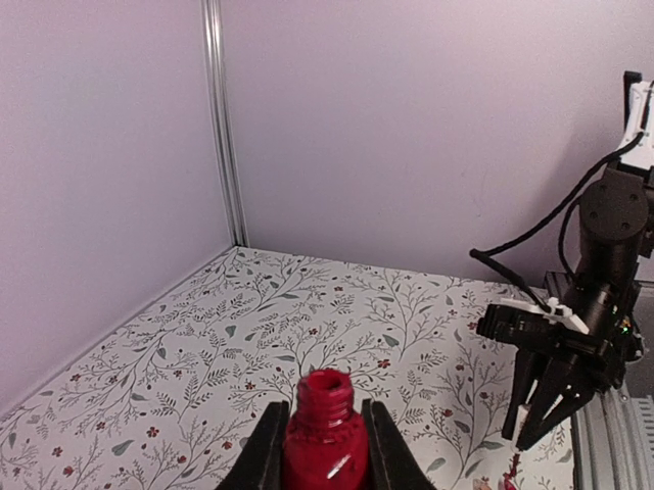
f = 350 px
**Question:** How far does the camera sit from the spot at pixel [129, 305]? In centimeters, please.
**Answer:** 59.3 cm

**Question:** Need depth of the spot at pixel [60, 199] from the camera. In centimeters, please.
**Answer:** 44.7 cm

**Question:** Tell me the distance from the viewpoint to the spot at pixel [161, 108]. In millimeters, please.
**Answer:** 618 mm

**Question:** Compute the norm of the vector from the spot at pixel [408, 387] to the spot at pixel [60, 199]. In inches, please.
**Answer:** 23.1 in

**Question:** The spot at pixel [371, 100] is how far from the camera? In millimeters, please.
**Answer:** 626 mm

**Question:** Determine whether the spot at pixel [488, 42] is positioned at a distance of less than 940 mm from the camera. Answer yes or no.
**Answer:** yes

